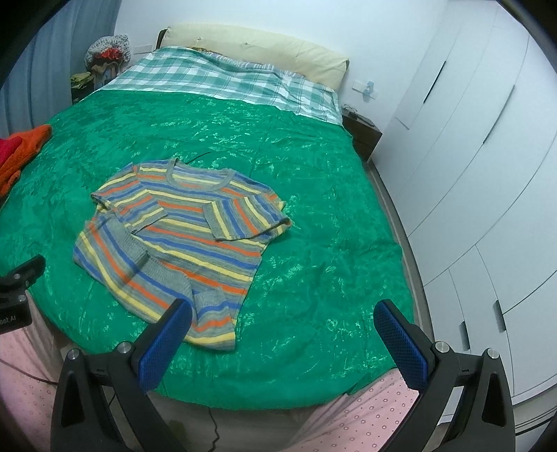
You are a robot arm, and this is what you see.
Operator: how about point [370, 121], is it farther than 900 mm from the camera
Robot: yes
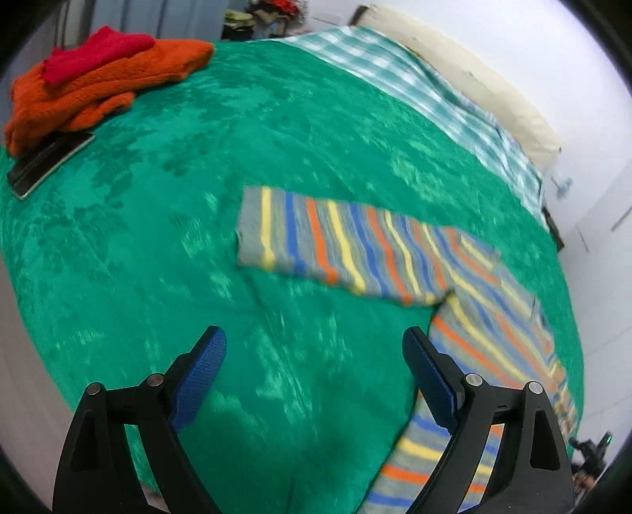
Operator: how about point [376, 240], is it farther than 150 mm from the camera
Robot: yes
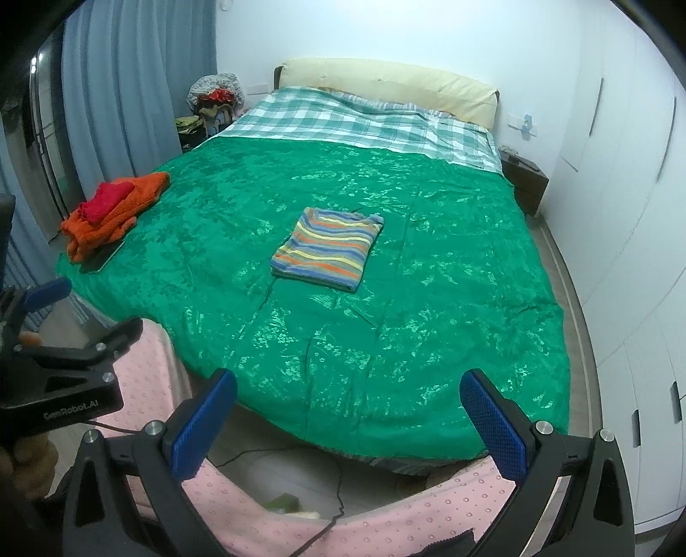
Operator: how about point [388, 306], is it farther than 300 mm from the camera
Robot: yes
